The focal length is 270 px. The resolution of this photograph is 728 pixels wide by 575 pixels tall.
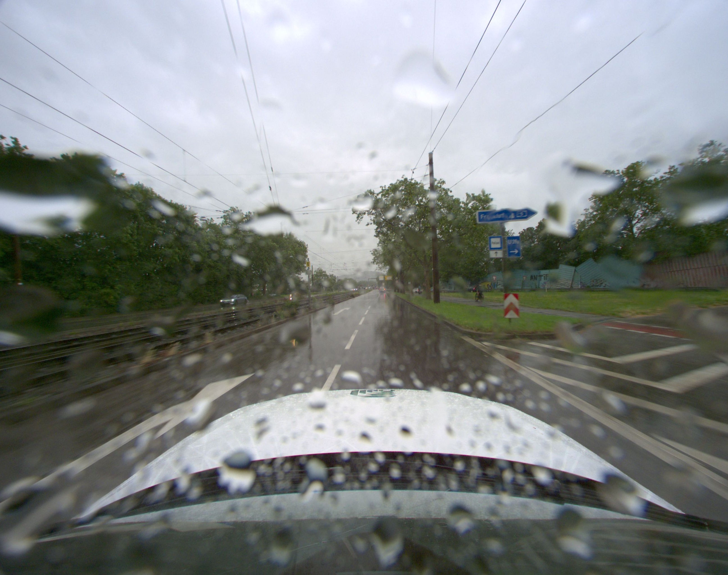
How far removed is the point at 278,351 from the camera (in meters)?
6.60

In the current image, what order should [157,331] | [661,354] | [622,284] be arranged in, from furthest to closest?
[622,284]
[157,331]
[661,354]

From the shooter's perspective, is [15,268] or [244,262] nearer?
[15,268]

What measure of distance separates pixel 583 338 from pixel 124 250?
3744cm

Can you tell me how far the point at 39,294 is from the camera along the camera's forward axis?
22766 millimetres

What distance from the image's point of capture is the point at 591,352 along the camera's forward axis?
19.6 ft

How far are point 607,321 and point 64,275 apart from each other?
39.2m

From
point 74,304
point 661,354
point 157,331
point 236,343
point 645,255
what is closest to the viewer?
point 661,354

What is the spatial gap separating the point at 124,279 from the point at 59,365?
2872 centimetres

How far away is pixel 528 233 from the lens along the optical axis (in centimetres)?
5821

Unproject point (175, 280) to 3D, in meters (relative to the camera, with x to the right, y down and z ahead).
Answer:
(-25.48, -0.70, 35.81)

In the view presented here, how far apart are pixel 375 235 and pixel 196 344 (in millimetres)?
26152

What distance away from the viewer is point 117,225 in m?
27.5

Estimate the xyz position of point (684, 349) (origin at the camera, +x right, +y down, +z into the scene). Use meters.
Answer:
(7.06, 1.42, 6.10)

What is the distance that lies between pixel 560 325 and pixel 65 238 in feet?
130

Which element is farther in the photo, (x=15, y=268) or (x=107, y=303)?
(x=107, y=303)

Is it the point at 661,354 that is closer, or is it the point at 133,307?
the point at 661,354

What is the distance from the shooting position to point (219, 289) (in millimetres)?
45097

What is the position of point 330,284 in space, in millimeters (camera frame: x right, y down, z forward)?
(-2707, -106, 19137)

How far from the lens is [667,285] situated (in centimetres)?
3508

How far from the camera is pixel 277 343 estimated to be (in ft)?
25.0

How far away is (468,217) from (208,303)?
42.9 meters

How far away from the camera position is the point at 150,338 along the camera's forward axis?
8.88 meters
